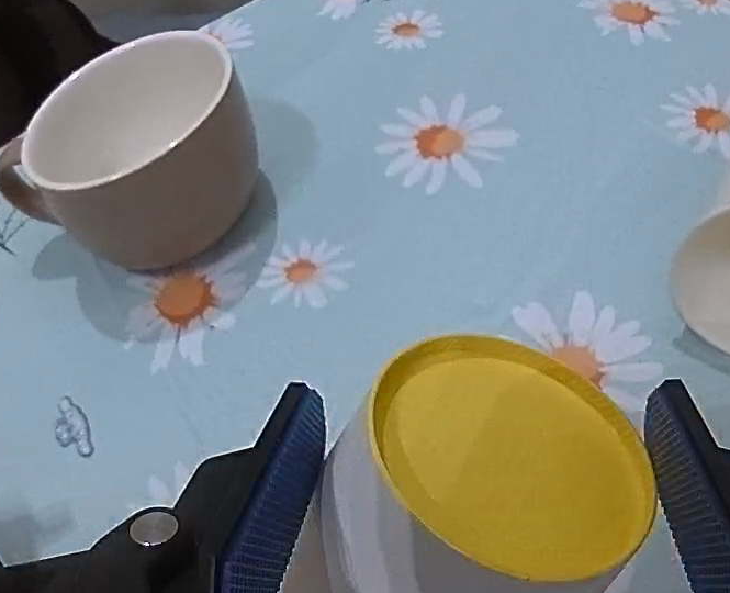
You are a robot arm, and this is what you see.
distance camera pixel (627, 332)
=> Approximately 23 cm
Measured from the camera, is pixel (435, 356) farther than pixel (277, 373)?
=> No
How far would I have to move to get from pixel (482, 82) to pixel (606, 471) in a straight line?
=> Approximately 27 cm
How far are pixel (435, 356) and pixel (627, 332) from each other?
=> Approximately 14 cm
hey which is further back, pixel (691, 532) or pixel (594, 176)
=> Pixel (594, 176)
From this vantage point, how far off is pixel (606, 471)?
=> Approximately 10 cm
